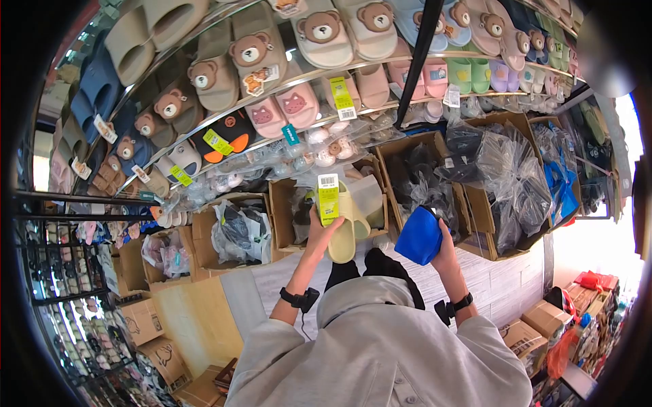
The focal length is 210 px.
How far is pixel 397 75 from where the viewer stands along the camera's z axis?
0.545 m

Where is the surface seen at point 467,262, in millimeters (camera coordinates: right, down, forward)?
(1144, 445, 1423)

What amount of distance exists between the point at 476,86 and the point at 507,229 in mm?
607

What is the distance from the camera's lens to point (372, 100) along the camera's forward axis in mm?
607

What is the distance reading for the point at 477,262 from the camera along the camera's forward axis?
141.3cm

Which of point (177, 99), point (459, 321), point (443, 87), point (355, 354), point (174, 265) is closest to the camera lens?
point (355, 354)

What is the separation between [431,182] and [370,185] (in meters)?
0.377

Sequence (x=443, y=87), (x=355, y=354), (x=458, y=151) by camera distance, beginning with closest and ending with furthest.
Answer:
(x=355, y=354) < (x=443, y=87) < (x=458, y=151)

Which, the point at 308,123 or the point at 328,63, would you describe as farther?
the point at 308,123

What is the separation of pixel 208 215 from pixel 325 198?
1108mm

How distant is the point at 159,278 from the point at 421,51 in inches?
80.31

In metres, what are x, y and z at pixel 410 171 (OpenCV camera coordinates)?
(0.394, -0.185, 0.961)

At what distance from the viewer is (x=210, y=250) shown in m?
1.231

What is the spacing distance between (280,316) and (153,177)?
0.802 meters

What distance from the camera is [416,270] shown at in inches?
62.70

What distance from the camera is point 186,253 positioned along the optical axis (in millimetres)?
1075

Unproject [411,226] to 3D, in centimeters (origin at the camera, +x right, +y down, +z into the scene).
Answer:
(21.6, 4.7, 52.6)

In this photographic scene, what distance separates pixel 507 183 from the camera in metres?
0.576

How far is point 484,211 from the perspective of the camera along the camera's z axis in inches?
28.19

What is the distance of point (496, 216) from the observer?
655mm

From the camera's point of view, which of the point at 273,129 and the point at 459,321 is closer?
the point at 459,321

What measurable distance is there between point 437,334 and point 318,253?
1.078 feet

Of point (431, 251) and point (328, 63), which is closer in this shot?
point (328, 63)
